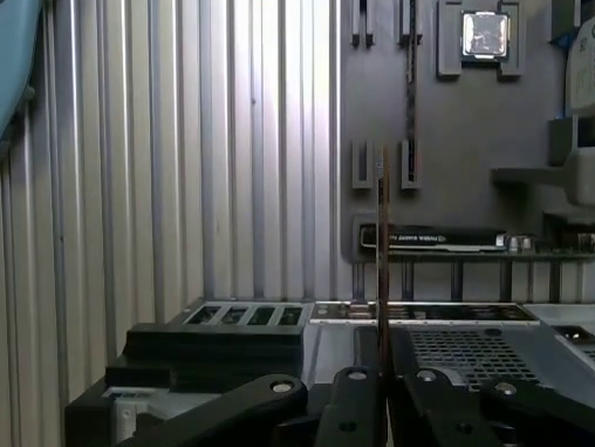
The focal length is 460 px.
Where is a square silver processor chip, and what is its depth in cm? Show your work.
Position in the image: (484, 28)
Edge pixels: (485, 12), (485, 59)
Size in pixels = 59 - 12 = 47 px
Real size: about 3.4 cm
Distance = focal length * real size / size in pixels = 460 * 3.4 / 47 = 33.3 cm
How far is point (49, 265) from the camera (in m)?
0.364
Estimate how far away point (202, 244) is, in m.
0.364
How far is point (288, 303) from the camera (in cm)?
35.9
